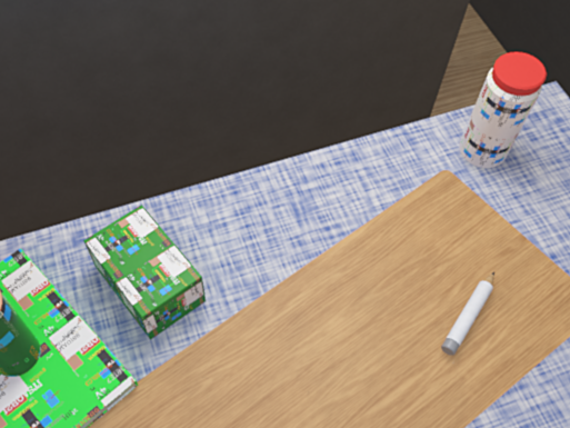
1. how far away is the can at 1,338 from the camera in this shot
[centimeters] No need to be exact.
61
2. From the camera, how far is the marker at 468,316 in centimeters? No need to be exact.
74
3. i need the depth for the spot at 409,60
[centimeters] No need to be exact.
121
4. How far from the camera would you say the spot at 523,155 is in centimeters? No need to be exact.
90
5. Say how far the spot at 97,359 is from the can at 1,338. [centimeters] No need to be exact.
12
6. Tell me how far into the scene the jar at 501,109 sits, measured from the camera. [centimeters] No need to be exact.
79
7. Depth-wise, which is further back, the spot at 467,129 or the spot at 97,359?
spot at 467,129
